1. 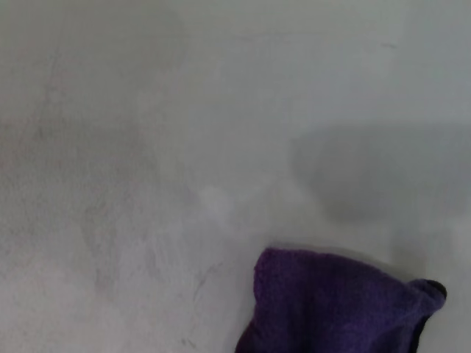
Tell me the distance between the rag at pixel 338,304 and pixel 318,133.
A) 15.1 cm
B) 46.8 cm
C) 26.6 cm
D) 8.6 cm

D) 8.6 cm

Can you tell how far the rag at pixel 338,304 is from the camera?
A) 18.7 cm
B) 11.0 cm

A) 18.7 cm

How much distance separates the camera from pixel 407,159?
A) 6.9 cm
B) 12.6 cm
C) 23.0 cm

C) 23.0 cm

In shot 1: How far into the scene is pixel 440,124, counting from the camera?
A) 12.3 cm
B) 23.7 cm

B) 23.7 cm

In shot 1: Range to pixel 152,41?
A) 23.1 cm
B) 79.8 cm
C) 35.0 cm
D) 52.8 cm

A) 23.1 cm

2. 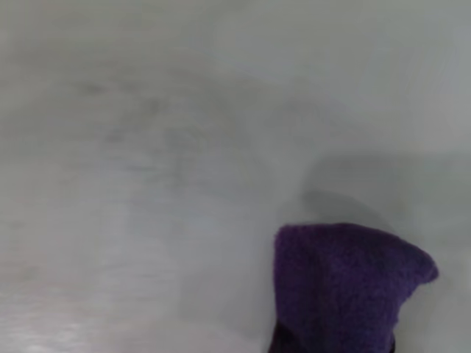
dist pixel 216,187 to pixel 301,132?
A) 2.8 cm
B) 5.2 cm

B) 5.2 cm

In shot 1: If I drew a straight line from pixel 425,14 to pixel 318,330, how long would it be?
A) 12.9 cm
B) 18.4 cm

B) 18.4 cm

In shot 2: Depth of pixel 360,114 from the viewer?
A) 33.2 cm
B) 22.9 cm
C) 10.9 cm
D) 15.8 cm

B) 22.9 cm

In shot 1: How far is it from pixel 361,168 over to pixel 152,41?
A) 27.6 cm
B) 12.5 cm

B) 12.5 cm

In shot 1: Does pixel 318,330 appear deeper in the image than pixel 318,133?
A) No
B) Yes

A) No

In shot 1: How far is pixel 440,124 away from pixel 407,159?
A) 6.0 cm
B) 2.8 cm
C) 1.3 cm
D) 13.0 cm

B) 2.8 cm

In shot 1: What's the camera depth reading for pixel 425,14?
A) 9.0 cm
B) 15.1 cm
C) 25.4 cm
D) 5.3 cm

C) 25.4 cm

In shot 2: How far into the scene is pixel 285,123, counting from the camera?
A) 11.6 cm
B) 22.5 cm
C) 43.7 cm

B) 22.5 cm

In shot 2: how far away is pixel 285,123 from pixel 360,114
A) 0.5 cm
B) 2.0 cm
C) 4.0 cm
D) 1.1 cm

C) 4.0 cm

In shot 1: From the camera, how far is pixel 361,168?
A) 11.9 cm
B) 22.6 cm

B) 22.6 cm

